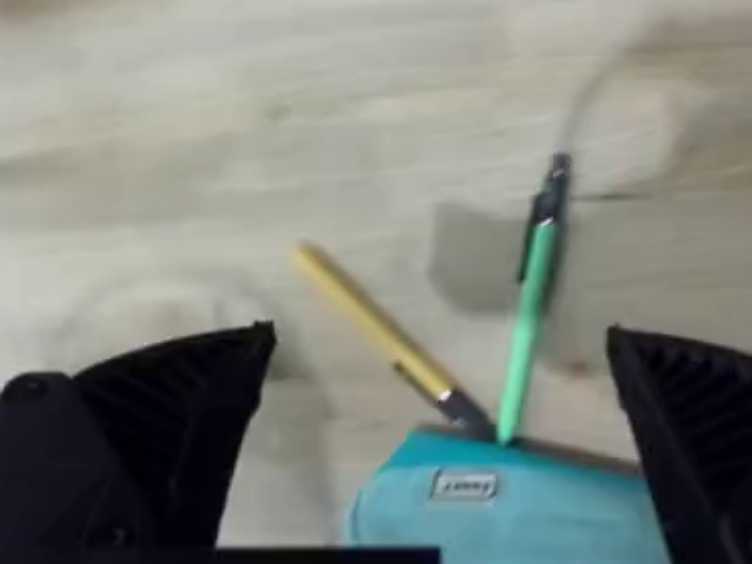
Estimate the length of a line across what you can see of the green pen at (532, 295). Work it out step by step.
Real size ≈ 14.5 cm
Edge pixels: (507, 441), (557, 154)
Apparent size = √((557 - 507)² + (441 - 154)²) = 291 px
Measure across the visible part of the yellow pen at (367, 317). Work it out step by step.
Real size ≈ 14.2 cm
Edge pixels: (297, 247), (487, 437)
Apparent size = √((487 - 297)² + (437 - 247)²) = 269 px
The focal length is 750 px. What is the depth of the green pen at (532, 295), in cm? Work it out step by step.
Depth = focal length × real size / apparent size = 750 × 14.5 / 291 = 37.4 cm
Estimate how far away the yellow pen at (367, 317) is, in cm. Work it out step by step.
Depth = focal length × real size / apparent size = 750 × 14.2 / 269 = 39.6 cm
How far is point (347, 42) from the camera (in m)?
0.384
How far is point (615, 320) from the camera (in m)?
0.363
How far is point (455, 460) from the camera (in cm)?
36.8
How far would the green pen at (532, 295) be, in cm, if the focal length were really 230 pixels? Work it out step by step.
Depth = focal length × real size / apparent size = 230 × 14.5 / 291 = 11.5 cm
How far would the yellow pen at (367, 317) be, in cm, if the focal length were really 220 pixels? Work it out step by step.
Depth = focal length × real size / apparent size = 220 × 14.2 / 269 = 11.6 cm
